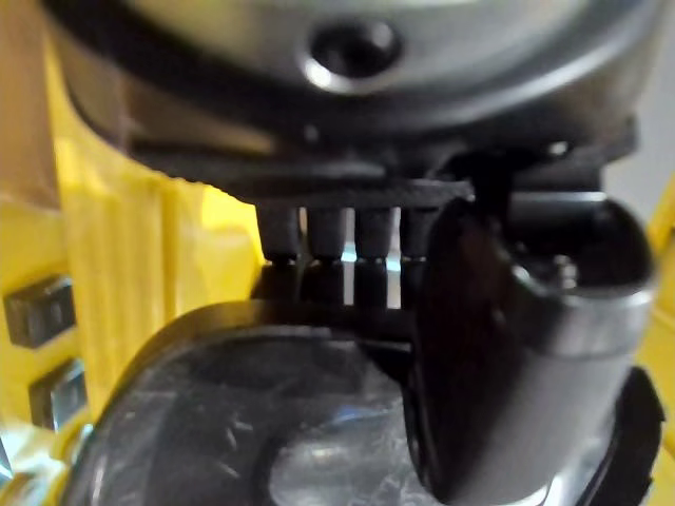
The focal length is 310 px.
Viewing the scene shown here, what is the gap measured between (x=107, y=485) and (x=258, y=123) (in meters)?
0.09

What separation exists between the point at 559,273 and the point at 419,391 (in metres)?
0.04

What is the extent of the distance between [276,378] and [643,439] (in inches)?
6.75

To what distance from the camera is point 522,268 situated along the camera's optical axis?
44 mm

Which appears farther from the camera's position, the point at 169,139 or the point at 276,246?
the point at 276,246

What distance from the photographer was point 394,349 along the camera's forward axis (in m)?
0.07

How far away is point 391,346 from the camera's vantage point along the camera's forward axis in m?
0.07

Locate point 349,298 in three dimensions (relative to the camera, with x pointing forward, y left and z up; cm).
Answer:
(11.1, 0.1, -0.9)

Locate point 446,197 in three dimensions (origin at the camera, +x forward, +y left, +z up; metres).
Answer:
(0.066, -0.020, 0.016)

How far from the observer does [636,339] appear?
4.2 cm

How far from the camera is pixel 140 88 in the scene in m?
0.04

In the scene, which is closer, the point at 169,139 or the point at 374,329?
the point at 169,139

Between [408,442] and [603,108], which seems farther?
[408,442]

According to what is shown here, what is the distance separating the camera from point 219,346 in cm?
6.9

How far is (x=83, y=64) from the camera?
0.142ft

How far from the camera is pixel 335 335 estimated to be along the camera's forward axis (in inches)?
2.79

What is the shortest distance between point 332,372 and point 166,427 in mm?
41

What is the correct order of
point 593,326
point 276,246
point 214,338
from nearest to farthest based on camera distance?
1. point 593,326
2. point 214,338
3. point 276,246

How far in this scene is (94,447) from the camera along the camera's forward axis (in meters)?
0.07

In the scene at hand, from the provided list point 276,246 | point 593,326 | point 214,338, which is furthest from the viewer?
point 276,246

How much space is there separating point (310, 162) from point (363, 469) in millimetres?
76

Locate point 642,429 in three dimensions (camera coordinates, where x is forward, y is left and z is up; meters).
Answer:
(0.142, -0.133, -0.071)

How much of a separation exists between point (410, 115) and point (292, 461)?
0.08 m
